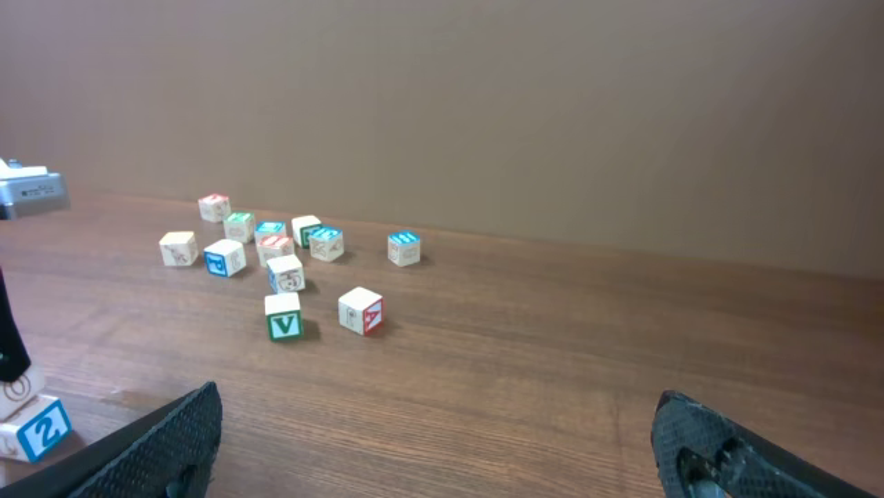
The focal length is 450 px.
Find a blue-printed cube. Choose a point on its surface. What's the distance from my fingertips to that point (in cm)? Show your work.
Where the fingertips would meet: pixel (436, 412), depth ≈ 9.5 cm
Blue-printed cube: pixel (404, 241), depth ≈ 52.4 cm
Ahead = object depth − fingertip depth = 52.4 − 9.5 = 42.9 cm
Right of the fingertips ≈ -3.9 cm
Down from the fingertips ≈ -4.2 cm
Distance = √(ahead² + right² + down²) = √(42.9² + (-3.9)² + (-4.2)²) = 43.3 cm
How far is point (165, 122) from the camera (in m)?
0.647
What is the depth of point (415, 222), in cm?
63.7
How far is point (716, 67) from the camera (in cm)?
48.1
